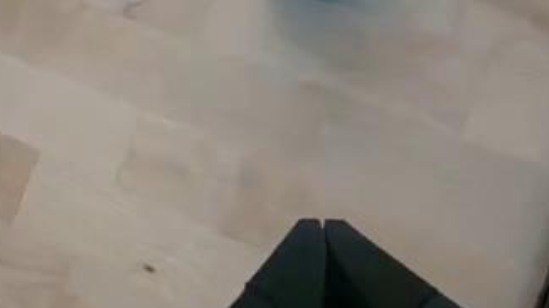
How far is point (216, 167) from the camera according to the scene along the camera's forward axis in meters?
0.309

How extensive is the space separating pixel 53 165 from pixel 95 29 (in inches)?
3.42

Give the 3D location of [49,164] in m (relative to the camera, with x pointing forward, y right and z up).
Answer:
(0.328, -0.136, -0.006)

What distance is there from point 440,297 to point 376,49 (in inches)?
9.57

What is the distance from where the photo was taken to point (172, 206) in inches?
12.24

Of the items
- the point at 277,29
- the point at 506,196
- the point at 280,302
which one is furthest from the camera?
the point at 277,29

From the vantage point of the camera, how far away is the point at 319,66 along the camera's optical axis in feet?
0.998

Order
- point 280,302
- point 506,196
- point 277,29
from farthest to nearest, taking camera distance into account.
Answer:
point 277,29, point 506,196, point 280,302

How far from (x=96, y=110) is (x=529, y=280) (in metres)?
0.256

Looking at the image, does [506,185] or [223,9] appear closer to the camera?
[506,185]

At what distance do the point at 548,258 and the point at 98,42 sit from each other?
0.278 m

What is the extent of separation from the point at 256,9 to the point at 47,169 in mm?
157

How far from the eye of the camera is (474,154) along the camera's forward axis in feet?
0.931

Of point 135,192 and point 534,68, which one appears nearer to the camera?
point 534,68

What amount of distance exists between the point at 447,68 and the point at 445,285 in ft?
0.373

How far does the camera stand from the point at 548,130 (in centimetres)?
27.8

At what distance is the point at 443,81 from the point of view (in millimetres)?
291

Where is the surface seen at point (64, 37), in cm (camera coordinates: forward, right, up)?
(33.6, -13.0, 7.2)

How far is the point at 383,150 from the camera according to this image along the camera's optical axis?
0.960ft

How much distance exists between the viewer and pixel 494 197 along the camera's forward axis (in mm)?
280

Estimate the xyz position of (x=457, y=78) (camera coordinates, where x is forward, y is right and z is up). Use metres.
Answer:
(0.290, 0.097, 0.040)

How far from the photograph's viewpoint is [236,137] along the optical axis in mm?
309

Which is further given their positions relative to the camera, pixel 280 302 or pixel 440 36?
pixel 440 36
